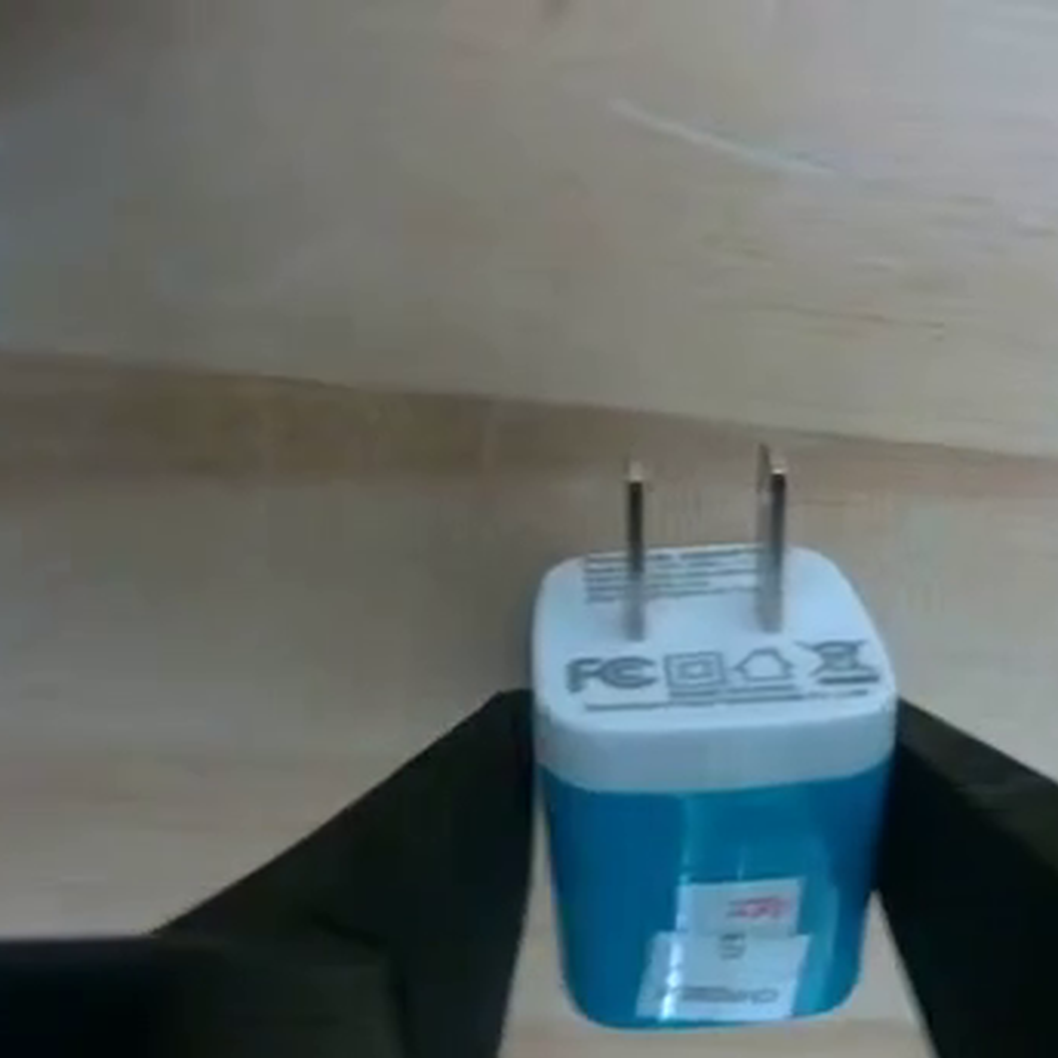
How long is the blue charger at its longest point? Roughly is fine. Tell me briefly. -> About 2 inches, I think.
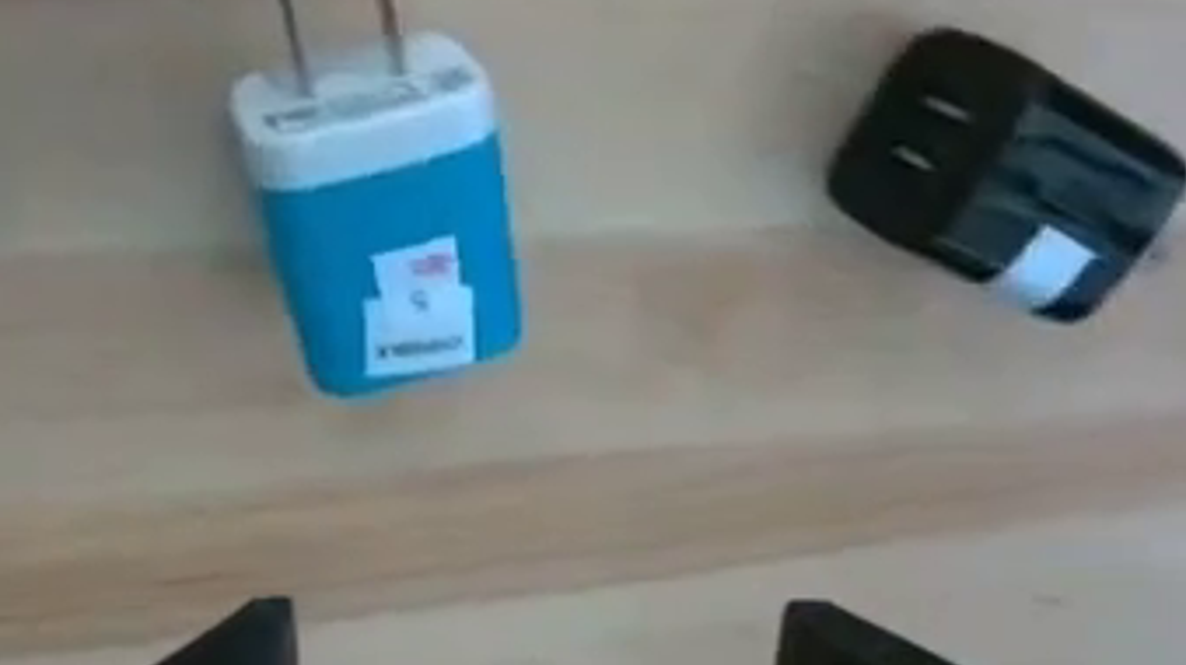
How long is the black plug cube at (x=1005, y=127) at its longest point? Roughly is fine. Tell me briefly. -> About 2 inches, I think.
